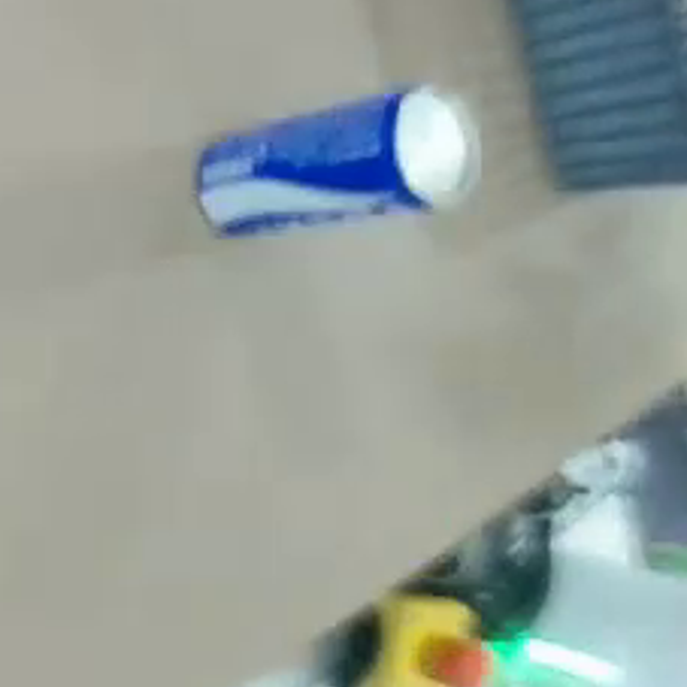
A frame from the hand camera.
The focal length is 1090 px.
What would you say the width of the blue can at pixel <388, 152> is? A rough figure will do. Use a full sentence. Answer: The span of the blue can at pixel <388, 152> from edge to edge is 5 cm.
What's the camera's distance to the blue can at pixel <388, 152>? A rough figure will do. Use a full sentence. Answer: The depth of the blue can at pixel <388, 152> is 42 cm.
